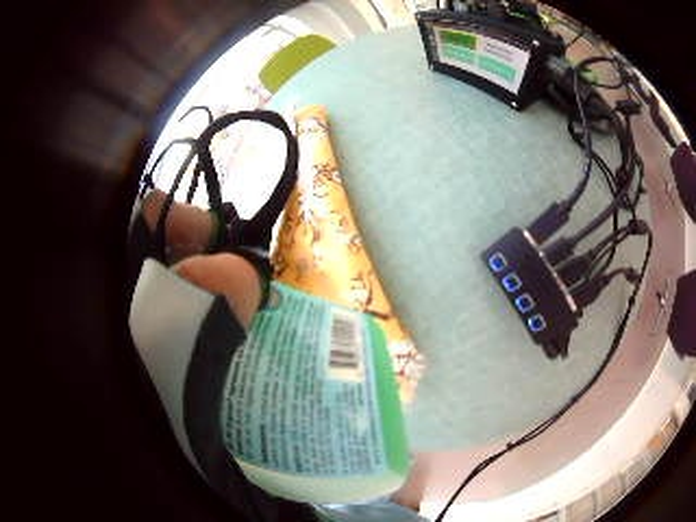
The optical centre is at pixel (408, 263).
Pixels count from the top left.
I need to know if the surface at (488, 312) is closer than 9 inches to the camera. yes
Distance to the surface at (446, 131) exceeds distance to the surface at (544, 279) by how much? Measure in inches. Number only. 1.5
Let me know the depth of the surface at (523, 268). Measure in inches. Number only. 4.6
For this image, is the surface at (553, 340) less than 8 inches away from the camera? yes
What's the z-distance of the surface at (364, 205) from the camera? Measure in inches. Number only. 7.0
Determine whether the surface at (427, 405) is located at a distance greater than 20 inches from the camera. no
